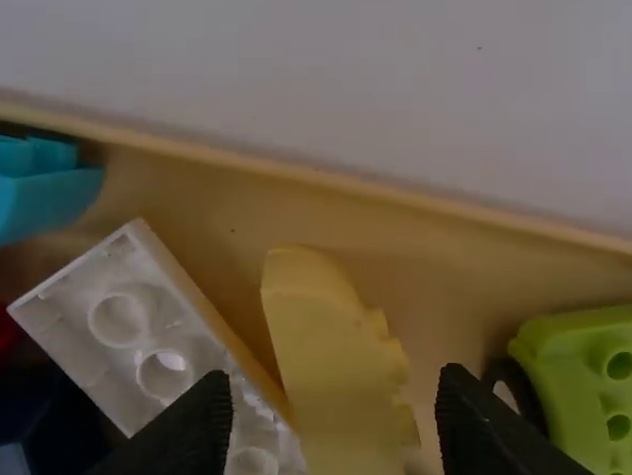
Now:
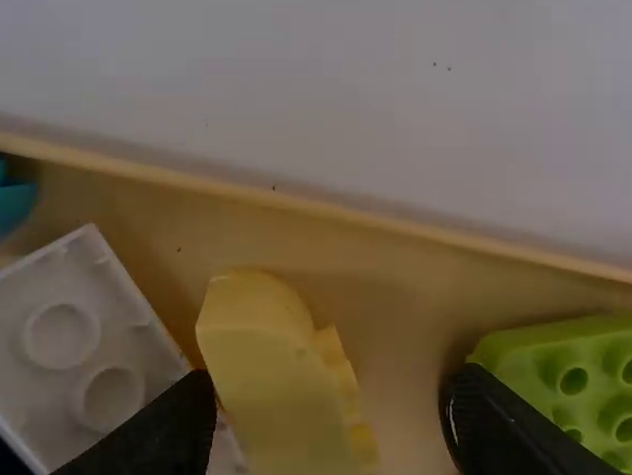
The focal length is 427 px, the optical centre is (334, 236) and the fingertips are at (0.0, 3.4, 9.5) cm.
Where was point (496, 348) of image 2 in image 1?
[539, 332]
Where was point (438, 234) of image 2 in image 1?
[483, 214]
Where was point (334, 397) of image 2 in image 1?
[385, 374]
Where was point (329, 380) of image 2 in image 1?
[381, 355]
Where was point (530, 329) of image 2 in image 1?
[573, 315]
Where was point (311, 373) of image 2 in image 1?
[366, 346]
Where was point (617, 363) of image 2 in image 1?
out of view
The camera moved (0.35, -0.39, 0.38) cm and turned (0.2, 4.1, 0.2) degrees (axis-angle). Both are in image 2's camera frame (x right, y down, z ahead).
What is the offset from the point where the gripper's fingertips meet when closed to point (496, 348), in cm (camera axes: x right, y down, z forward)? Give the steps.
Match in image 1: (539, 332)
Lens distortion: small
With the camera's turn undone = (539, 332) rotated by (-0.2, -4.1, -0.2) degrees = (503, 330)
Disparity in y = 330 - 348 = -18 px
Pixels from centre = 330 - 236 = 94 px
Depth = (focal length * move down - pixels from centre * move ahead) / disparity = (427 * (-0.39) - 94 * 0.38) / (-18) = (-166.53 - 35.72) / (-18) = -202.25 / (-18) = 11.2 cm
Right of the camera = (x - centre x) * depth / focal length = (496 - 334) * 11.2 / 427 = 4.2 cm
Down from the camera = (y - centre y) * depth / focal length = (348 - 236) * 11.2 / 427 = 2.9 cm
From the fingertips = (right, down, depth) - fingertips = (4.2, 2.9, 11.2) - (0.0, 3.4, 9.5) = (4.2, -0.5, 1.7) cm
Between the fingers? no
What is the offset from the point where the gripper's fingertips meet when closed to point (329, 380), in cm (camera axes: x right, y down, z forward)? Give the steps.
Match in image 1: (381, 355)
Lens distortion: small
With the camera's turn undone = (381, 355) rotated by (-0.2, -4.1, -0.2) degrees = (351, 356)
Disparity in y = 356 - 380 = -24 px
Pixels from centre = 356 - 236 = 120 px
Depth = (focal length * move down - pixels from centre * move ahead) / disparity = (427 * (-0.39) - 120 * 0.38) / (-24) = (-166.53 - 45.6) / (-24) = -212.13 / (-24) = 8.8 cm
Right of the camera = (x - centre x) * depth / focal length = (329 - 334) * 8.8 / 427 = -0.1 cm
Down from the camera = (y - centre y) * depth / focal length = (380 - 236) * 8.8 / 427 = 3.0 cm
From the fingertips = (right, down, depth) - fingertips = (-0.1, 3.0, 8.8) - (0.0, 3.4, 9.5) = (-0.1, -0.4, -0.7) cm
Between the fingers? yes
